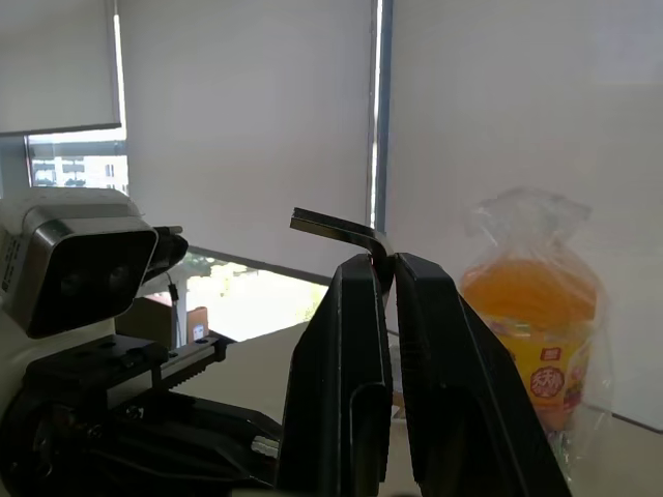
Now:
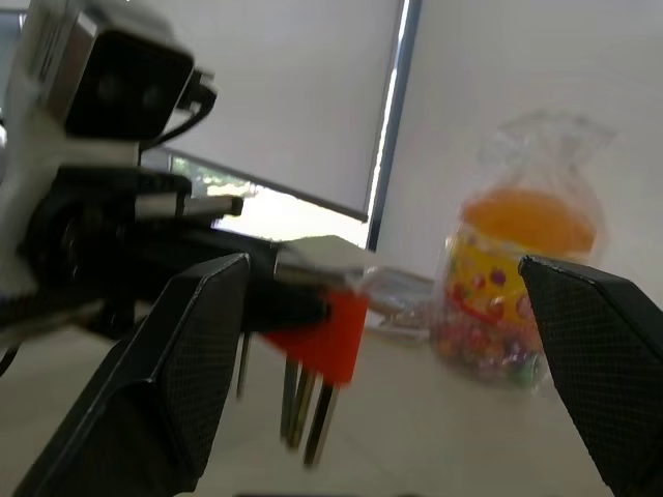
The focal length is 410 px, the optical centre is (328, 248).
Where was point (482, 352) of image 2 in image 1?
hidden
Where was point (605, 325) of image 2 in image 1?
on the gripper
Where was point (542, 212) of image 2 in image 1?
[541, 281]
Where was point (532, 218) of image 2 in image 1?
[532, 290]
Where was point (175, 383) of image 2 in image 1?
on the gripper
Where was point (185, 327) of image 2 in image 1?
on the gripper
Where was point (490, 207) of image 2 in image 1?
[487, 282]
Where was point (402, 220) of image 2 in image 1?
hidden
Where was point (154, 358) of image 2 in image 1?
on the gripper
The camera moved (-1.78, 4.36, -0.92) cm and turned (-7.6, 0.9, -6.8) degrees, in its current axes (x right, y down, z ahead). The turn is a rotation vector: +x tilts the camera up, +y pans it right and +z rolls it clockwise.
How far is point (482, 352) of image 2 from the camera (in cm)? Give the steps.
Match in image 1: hidden, so can't triangulate
Estimated depth ≈ 46.9 cm
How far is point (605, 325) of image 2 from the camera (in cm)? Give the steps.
Match in image 1: it moves with the camera, so can't triangulate
Estimated depth ≈ 7.2 cm
